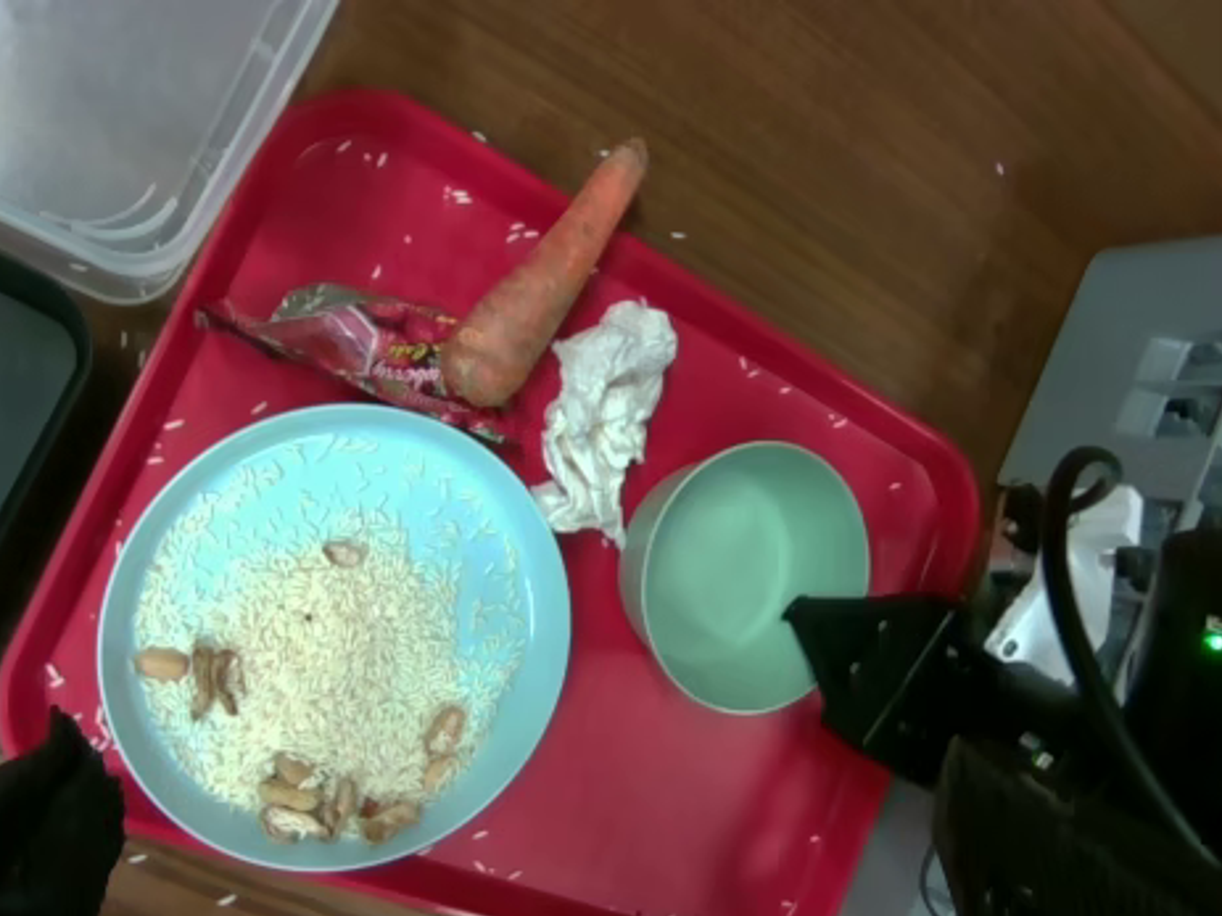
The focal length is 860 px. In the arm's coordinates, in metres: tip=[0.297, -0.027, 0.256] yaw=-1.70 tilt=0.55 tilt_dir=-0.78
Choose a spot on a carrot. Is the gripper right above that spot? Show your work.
Carrot: at (505, 333)
Spot straight below the gripper: (291, 545)
Gap right in the image ≈ 0.078 m
Gap up in the image ≈ 0.084 m
Image right, in the arm's axes = (cos(yaw), sin(yaw)) = (cos(-1.70), sin(-1.70)) = (-0.129, -0.992)
Image up, in the arm's axes = (-sin(yaw), cos(yaw)) = (0.992, -0.129)
Move = gap right × image right + gap up × image up = 0.078 × (-0.129, -0.992) + 0.084 × (0.992, -0.129) = (0.073, -0.088) m
Target = tip + move = (0.297, -0.027) + (0.073, -0.088) = (0.370, -0.115) m
Distance to move = √(0.073² + (-0.088)²) = 0.114 m
Lined up (within 0.02 m)? 0.114 ≥ 0.02, so no
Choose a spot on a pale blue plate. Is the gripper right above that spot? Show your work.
Pale blue plate: at (370, 452)
Spot straight below the gripper: (291, 545)
Gap right in the image ≈ 0.031 m
Gap up in the image ≈ 0.036 m
Image right, in the arm's axes = (cos(yaw), sin(yaw)) = (cos(-1.70), sin(-1.70)) = (-0.129, -0.992)
Image up, in the arm's axes = (-sin(yaw), cos(yaw)) = (0.992, -0.129)
Move = gap right × image right + gap up × image up = 0.031 × (-0.129, -0.992) + 0.036 × (0.992, -0.129) = (0.032, -0.035) m
Target = tip + move = (0.297, -0.027) + (0.032, -0.035) = (0.329, -0.062) m
Distance to move = √(0.032² + (-0.035)²) = 0.047 m
Lined up (within 0.02 m)? 0.047 ≥ 0.02, so no
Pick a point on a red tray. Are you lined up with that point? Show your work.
Red tray: at (674, 830)
Spot straight below the gripper: (291, 545)
Gap right in the image ≈ 0.181 m
Gap up in the image ≈ -0.145 m
Image right, in the arm's axes = (cos(yaw), sin(yaw)) = (cos(-1.70), sin(-1.70)) = (-0.129, -0.992)
Image up, in the arm's axes = (-sin(yaw), cos(yaw)) = (0.992, -0.129)
Move = gap right × image right + gap up × image up = 0.181 × (-0.129, -0.992) + (-0.145) × (0.992, -0.129) = (-0.167, -0.161) m
Target = tip + move = (0.297, -0.027) + (-0.167, -0.161) = (0.130, -0.188) m
Distance to move = √((-0.167)² + (-0.161)²) = 0.232 m
Lined up (within 0.02 m)? 0.232 ≥ 0.02, so no
